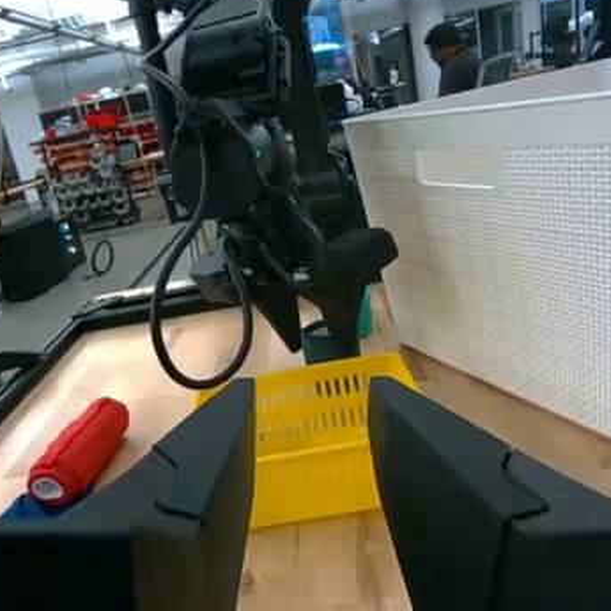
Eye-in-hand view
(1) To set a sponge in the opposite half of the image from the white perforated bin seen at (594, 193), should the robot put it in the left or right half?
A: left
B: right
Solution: A
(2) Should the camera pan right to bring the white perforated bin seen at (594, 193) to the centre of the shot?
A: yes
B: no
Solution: A
